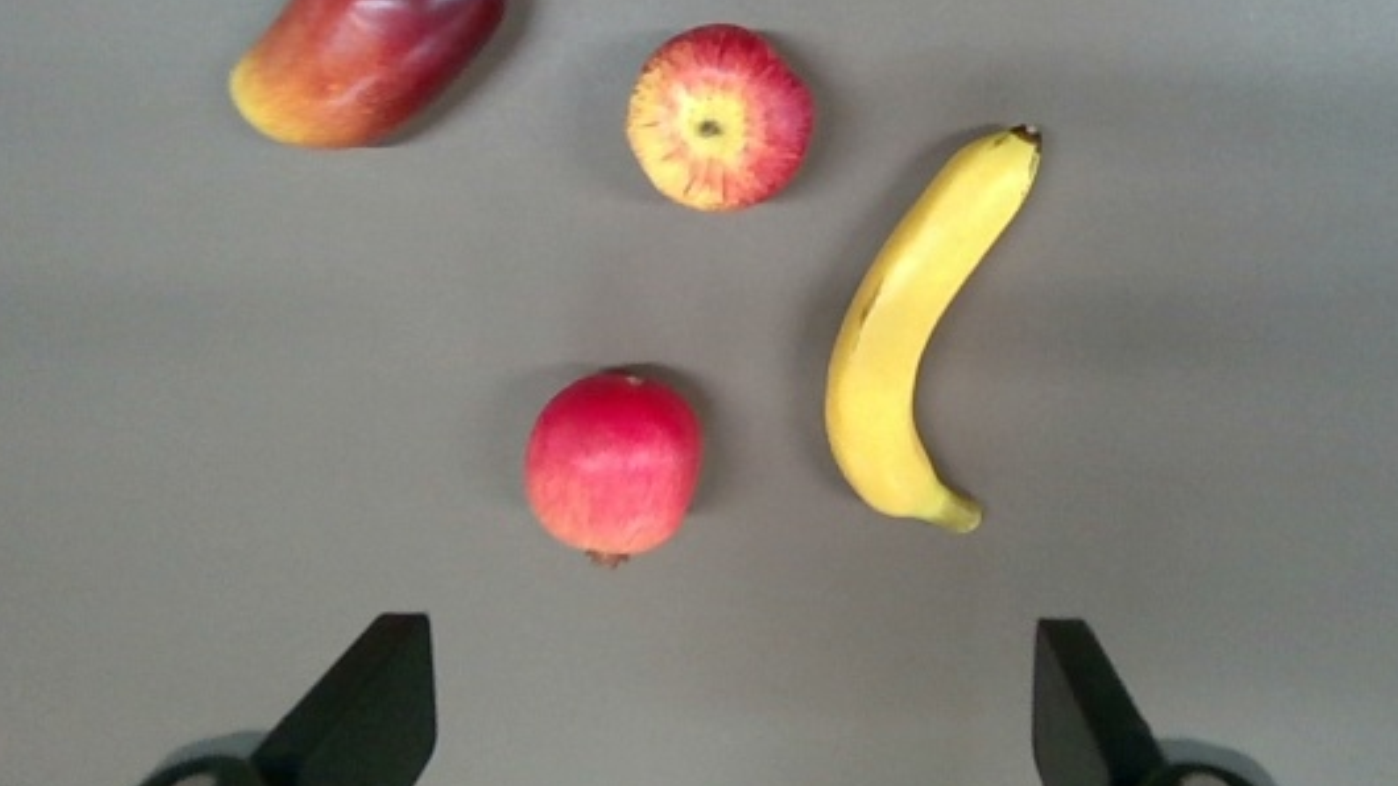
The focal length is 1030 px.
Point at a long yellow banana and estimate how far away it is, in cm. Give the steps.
Position in the image: (966, 207)
Edge pixels: (893, 516), (950, 157)
Span in pixels = sqrt((950 - 893)^2 + (516 - 157)^2) = 363 px
Actual span: about 16.4 cm
Distance = focal length * actual span / span in pixels = 1030 * 16.4 / 363 = 46.5 cm
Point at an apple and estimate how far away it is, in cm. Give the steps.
Position in the image: (721, 114)
Edge pixels: (654, 51), (780, 190)
Span in pixels = sqrt((780 - 654)^2 + (190 - 51)^2) = 188 px
Actual span: about 7.2 cm
Distance = focal length * actual span / span in pixels = 1030 * 7.2 / 188 = 39.4 cm
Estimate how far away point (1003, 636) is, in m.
0.52
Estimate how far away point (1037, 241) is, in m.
0.47
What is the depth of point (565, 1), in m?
0.44
